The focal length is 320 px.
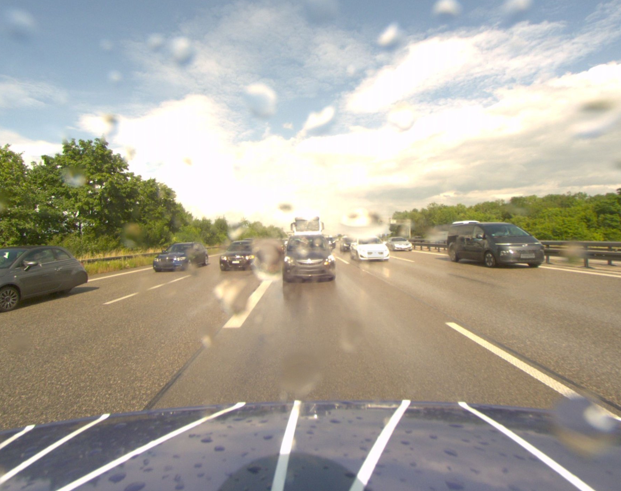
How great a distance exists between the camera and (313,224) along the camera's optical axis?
30.6m

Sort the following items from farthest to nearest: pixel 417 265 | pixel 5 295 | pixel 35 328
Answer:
pixel 417 265
pixel 5 295
pixel 35 328

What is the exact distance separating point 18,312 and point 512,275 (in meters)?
14.9

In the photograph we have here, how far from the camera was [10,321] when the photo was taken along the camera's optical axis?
6798 millimetres

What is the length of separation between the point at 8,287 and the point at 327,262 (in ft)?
28.0

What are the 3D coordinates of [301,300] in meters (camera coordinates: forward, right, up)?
(8.42, -0.26, -1.42)

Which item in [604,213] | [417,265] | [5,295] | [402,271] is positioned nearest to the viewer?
[5,295]

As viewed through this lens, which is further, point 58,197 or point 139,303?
point 58,197

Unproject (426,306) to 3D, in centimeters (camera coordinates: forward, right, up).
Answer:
(730, 257, -136)

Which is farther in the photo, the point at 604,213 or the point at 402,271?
the point at 604,213

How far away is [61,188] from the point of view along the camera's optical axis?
832 inches

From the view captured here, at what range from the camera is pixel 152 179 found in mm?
39063

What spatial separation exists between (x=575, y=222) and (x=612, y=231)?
21.1ft

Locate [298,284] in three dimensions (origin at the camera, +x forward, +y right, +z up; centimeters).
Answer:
(1103, -43, -132)

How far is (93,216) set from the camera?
68.3ft

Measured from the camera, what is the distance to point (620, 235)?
2143 inches

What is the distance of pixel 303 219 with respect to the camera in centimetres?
2879

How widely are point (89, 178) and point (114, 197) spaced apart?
5.33 m

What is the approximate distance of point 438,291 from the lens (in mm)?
9015

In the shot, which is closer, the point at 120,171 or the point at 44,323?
the point at 44,323

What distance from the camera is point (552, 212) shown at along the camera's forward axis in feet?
245

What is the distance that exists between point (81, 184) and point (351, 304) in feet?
89.0

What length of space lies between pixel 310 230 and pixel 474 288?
65.9 ft
